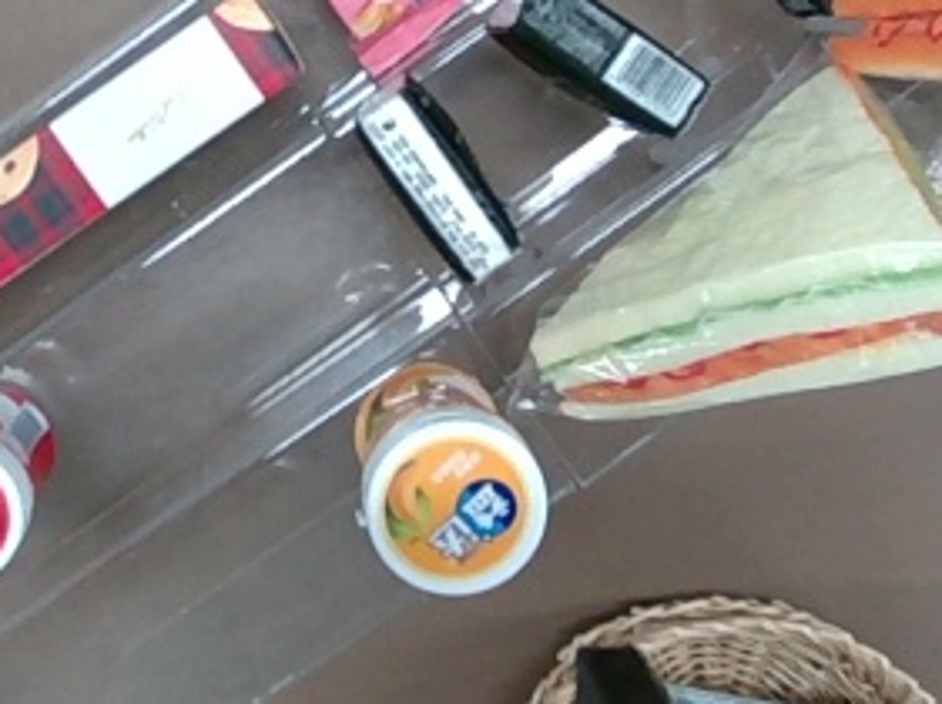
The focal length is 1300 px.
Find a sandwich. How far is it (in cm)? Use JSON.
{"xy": [806, 266], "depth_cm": 37.6}
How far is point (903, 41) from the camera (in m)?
0.425
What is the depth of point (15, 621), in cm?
62.5
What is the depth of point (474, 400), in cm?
42.1
